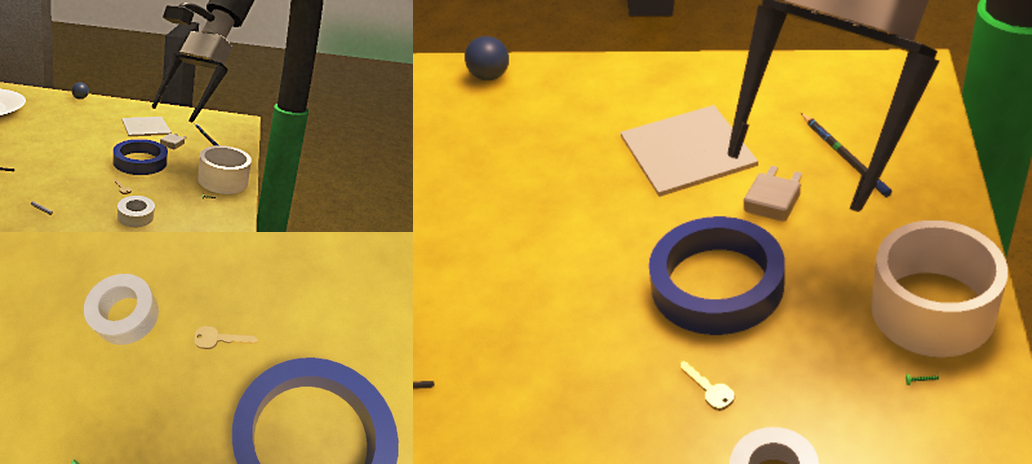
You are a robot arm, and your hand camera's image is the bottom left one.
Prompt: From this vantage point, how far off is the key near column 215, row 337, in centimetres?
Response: I'd estimate 29 centimetres.

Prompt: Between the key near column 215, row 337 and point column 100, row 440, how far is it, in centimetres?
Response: Looks like 11 centimetres.

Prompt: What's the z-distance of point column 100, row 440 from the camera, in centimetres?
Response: 28 centimetres from the camera.

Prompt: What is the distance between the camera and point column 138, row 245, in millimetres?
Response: 345 millimetres from the camera.

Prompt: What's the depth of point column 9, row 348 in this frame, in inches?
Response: That's 13 inches.

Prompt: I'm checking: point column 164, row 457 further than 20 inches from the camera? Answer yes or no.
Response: No.

